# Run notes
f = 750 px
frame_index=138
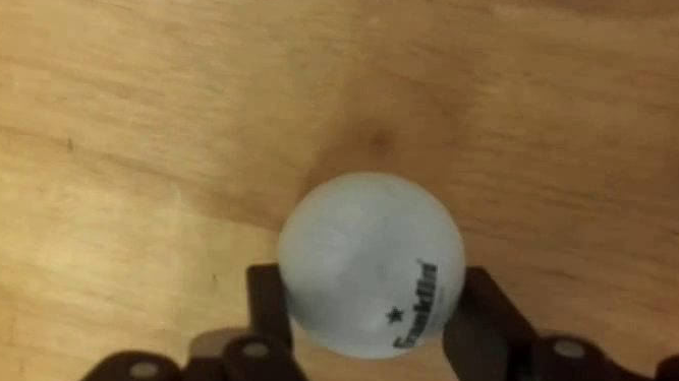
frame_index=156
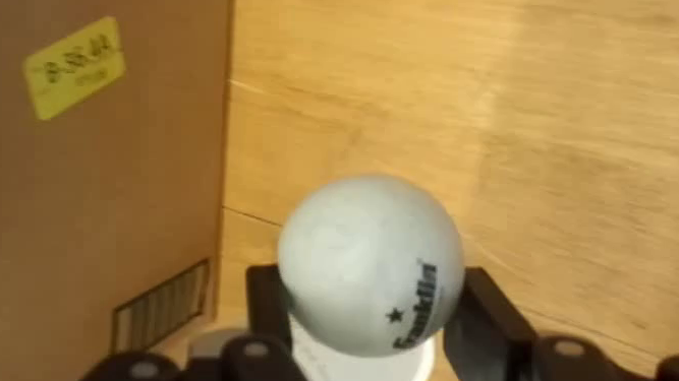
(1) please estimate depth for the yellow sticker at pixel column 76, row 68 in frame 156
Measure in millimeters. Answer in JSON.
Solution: {"result_mm": 287}
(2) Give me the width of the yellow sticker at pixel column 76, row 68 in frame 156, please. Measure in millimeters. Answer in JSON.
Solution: {"result_mm": 25}
